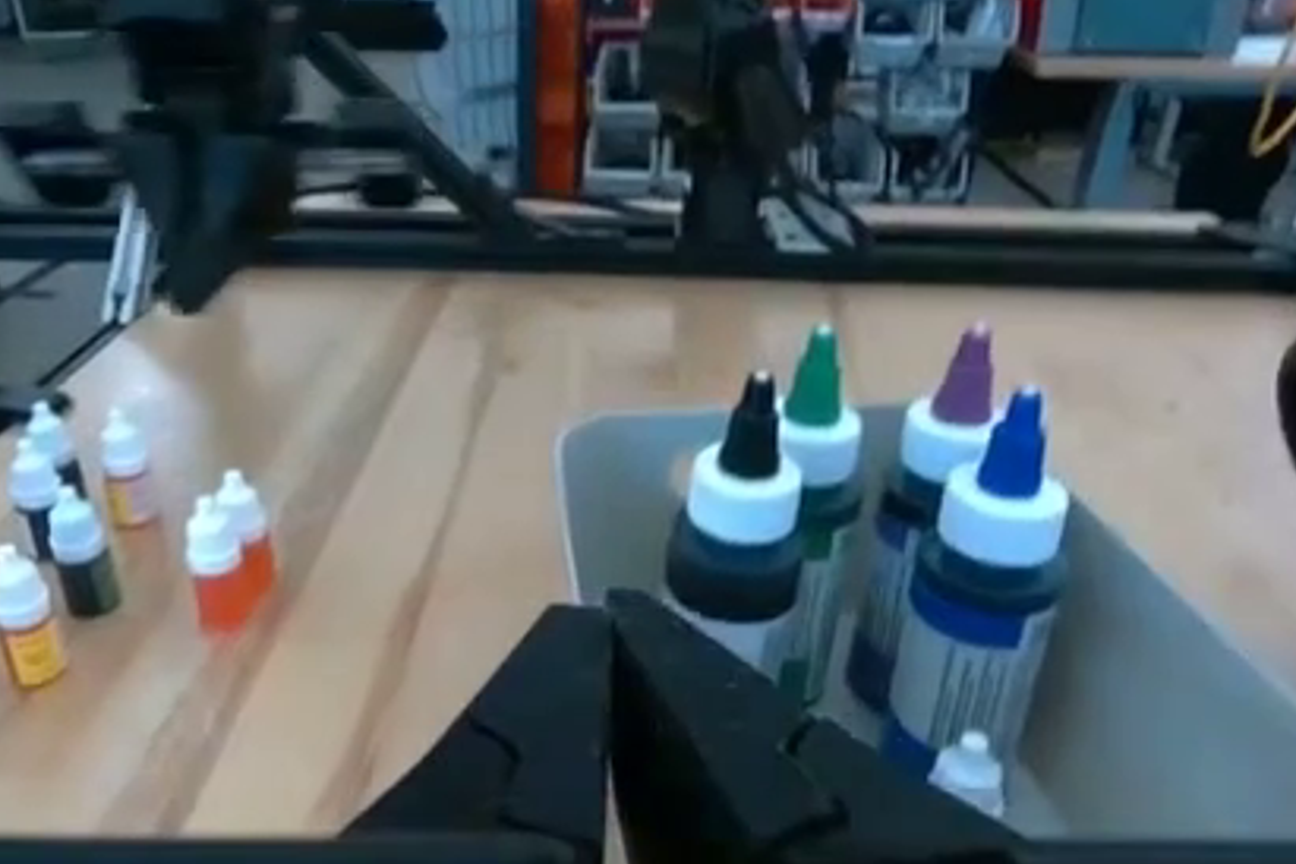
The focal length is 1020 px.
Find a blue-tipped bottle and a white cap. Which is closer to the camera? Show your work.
Blue-tipped bottle: pixel (991, 562), depth ≈ 24.0 cm
White cap: pixel (206, 531), depth ≈ 34.2 cm
Comparison: 24.0 < 34.2
Closer to the camera: blue-tipped bottle
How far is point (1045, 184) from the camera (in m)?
2.706
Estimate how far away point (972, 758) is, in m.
0.235
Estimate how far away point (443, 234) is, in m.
0.684
